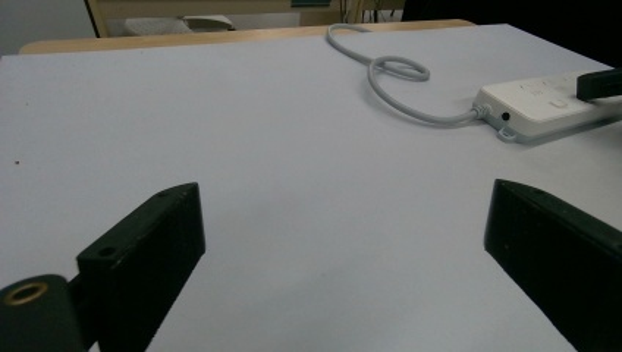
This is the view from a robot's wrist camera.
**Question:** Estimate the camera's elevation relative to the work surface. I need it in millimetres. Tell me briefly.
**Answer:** The camera is at 159 millimetres.

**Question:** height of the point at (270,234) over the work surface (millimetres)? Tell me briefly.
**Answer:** It's 0 millimetres up.

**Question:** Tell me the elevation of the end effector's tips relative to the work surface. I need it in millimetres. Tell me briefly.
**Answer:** The drop is 78 millimetres.

